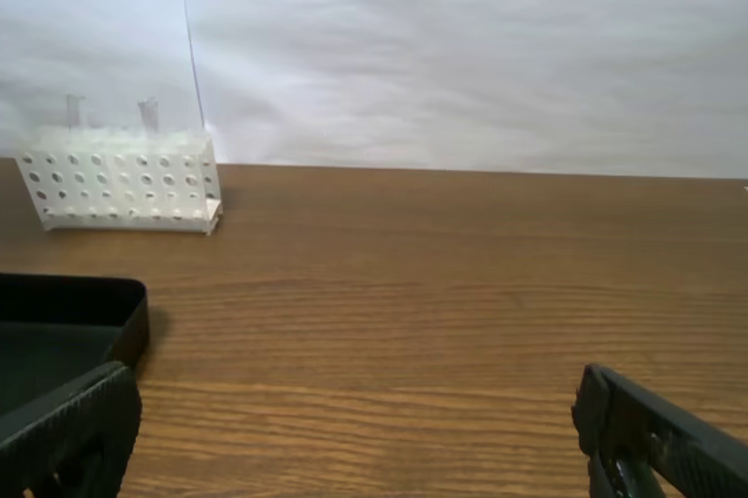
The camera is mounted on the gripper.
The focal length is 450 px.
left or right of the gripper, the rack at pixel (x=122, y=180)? Left
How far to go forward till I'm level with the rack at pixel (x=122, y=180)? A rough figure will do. 32 centimetres
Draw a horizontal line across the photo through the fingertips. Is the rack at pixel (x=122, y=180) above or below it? Above
